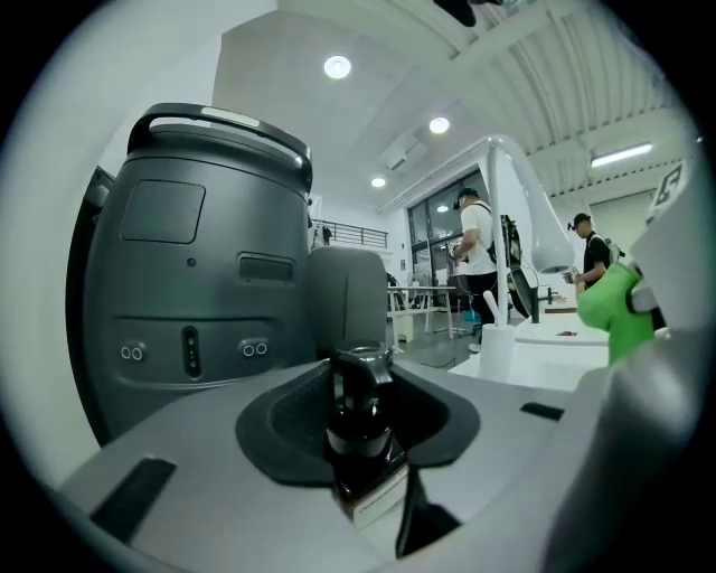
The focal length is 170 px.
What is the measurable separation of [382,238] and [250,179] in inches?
256.23

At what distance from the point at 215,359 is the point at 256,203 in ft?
1.048

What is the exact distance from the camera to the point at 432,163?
4.348 meters

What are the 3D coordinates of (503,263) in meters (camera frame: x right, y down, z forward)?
(0.249, -0.029, 0.228)

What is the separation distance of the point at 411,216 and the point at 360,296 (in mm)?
6554

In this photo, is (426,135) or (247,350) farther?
(426,135)

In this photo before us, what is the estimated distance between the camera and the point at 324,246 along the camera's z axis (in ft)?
1.946

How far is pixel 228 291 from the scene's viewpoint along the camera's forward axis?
264 mm

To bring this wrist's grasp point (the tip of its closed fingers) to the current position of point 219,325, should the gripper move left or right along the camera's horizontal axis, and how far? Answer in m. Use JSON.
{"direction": "left", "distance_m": 0.249}

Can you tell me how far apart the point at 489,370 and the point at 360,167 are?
5.933 meters

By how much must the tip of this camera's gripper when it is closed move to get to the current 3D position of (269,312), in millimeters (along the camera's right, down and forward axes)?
(-182, 11, 205)

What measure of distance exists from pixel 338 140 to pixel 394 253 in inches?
170.60

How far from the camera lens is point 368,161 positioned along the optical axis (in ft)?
14.931

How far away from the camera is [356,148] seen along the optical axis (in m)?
4.059

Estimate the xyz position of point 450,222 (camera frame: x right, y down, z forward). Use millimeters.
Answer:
(3042, -1893, 4825)

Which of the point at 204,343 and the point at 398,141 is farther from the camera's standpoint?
the point at 398,141

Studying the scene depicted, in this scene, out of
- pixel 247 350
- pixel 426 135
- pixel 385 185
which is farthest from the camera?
pixel 385 185

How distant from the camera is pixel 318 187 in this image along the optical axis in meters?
5.469

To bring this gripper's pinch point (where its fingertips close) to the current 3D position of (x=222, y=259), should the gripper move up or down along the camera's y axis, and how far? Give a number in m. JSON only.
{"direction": "up", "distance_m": 0.094}

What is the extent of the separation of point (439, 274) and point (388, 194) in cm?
355.4

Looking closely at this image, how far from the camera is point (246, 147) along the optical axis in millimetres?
286

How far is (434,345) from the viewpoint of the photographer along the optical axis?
74.31 inches

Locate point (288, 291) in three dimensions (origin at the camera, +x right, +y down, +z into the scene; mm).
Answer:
(-147, 23, 354)

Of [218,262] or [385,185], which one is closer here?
[218,262]

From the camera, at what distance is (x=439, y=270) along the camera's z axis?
5.256m

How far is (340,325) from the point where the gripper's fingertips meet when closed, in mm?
548

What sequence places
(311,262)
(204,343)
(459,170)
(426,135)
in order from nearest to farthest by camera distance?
(204,343), (311,262), (426,135), (459,170)
